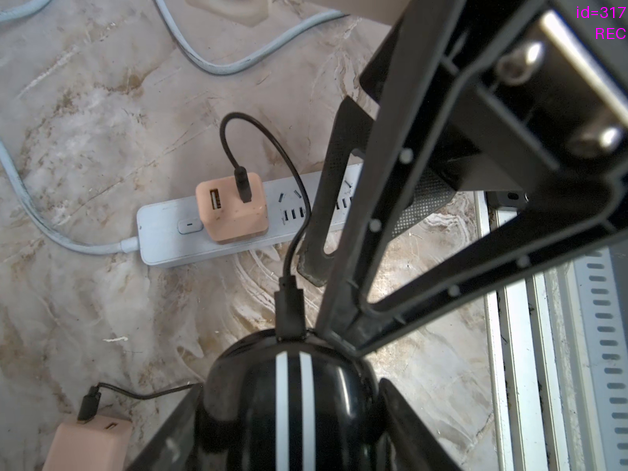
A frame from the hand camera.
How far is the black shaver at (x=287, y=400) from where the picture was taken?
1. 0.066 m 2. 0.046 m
1
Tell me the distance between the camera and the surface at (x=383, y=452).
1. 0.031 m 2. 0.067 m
2
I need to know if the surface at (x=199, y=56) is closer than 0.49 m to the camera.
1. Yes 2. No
1
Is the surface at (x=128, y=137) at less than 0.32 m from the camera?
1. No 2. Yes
2
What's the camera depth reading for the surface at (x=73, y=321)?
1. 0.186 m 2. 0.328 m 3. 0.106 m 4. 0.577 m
1
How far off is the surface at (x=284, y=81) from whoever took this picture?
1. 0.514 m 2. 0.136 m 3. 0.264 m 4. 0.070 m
3
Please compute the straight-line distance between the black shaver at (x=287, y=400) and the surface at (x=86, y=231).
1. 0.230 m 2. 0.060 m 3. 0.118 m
1
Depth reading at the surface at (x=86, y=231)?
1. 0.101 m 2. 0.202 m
2
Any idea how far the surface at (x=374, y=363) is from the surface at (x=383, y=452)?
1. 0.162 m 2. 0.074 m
1
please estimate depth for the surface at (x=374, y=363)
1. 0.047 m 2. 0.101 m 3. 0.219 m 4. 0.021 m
3
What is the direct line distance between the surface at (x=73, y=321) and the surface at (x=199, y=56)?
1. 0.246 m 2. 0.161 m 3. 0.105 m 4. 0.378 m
1
